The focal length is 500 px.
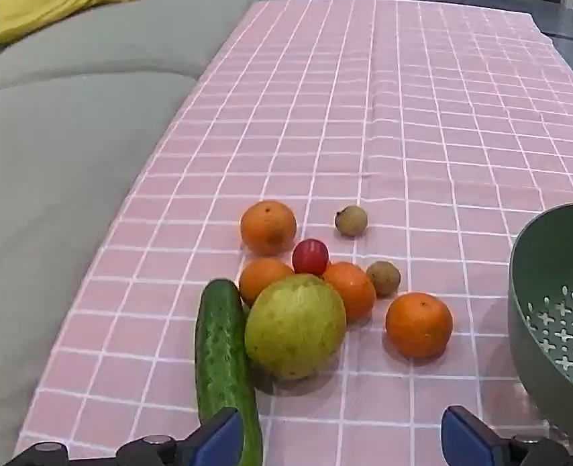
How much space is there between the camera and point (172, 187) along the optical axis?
20.22 inches

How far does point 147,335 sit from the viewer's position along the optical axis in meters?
0.371

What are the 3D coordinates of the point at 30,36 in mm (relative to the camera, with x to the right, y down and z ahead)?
(-630, -492, 1041)

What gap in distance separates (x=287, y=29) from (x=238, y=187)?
0.498 metres

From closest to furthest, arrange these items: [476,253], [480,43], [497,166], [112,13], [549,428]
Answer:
[549,428] → [476,253] → [497,166] → [480,43] → [112,13]

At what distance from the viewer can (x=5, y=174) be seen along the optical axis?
0.574 metres

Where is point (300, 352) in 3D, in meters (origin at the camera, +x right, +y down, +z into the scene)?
(0.008, 0.071, 0.294)

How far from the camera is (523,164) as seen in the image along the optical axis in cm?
50.4

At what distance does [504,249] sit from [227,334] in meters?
0.250

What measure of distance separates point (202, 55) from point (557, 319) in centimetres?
73.7

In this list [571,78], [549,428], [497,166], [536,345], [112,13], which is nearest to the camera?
[536,345]

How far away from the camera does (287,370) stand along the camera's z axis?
29.9cm

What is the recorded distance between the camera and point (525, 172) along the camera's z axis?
490 mm

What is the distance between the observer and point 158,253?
17.29 inches

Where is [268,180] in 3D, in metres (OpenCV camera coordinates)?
(-0.019, -0.053, 0.504)

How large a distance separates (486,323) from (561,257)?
0.079 m

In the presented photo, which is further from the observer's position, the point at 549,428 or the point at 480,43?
the point at 480,43

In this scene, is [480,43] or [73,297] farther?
[480,43]

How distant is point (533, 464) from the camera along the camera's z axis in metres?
0.074

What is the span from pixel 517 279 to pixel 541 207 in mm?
181

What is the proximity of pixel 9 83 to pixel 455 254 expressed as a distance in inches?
34.99

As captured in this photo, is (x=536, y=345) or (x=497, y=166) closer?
(x=536, y=345)

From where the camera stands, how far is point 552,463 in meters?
0.074
